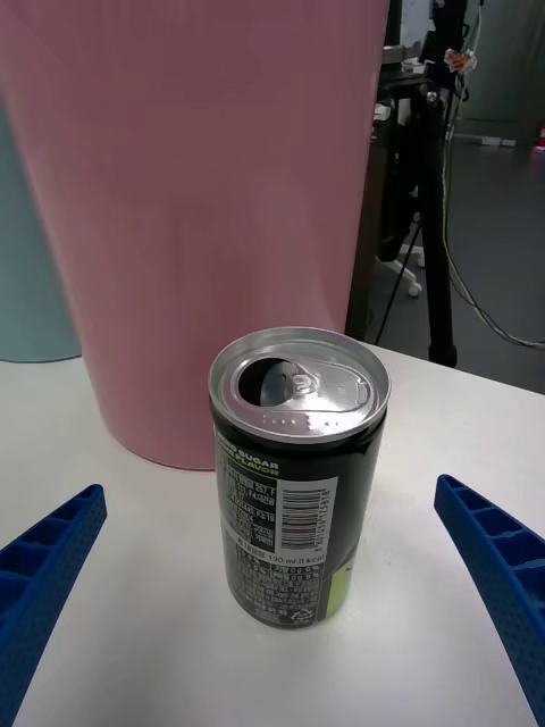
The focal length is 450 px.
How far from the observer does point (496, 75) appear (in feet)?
17.938

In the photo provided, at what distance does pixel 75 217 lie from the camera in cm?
16.1

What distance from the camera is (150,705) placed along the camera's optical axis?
5.82 inches

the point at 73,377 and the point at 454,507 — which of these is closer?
the point at 454,507

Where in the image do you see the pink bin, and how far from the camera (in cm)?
[193, 217], 15.1 cm

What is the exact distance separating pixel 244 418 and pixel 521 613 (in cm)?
7.5

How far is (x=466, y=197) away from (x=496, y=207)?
1.095 feet

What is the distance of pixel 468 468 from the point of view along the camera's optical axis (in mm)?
233

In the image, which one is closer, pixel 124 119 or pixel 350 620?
pixel 124 119

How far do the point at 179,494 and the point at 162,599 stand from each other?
0.171 ft

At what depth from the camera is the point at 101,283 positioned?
173mm

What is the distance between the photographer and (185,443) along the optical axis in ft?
0.716

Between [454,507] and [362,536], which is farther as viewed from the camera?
[362,536]

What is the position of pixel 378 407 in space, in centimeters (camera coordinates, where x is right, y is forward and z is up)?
(2.9, 11.9, -1.1)

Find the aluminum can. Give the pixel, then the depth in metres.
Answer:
(298,473), 0.115 metres

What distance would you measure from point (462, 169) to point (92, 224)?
539.1cm

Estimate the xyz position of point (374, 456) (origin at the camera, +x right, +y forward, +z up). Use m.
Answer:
(0.031, 0.129, -0.026)

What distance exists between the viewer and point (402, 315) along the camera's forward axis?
2064mm

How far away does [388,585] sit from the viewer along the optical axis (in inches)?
7.17
